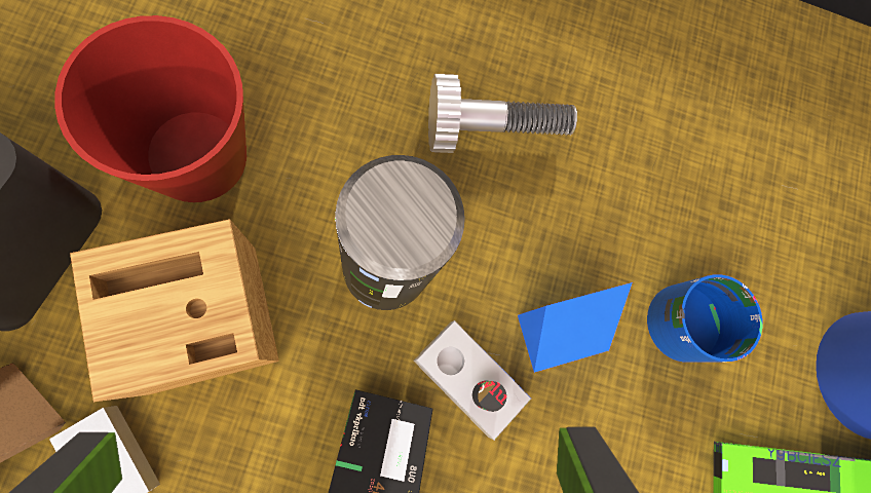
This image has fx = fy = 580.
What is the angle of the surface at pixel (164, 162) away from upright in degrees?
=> 90 degrees
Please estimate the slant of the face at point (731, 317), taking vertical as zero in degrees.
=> 0 degrees
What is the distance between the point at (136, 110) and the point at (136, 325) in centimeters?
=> 13.6 cm
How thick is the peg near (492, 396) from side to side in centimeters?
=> 1.6 cm
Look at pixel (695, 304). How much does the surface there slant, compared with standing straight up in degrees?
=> 90 degrees
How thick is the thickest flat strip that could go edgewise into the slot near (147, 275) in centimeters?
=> 1.2 cm
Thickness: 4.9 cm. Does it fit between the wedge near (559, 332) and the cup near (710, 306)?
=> no
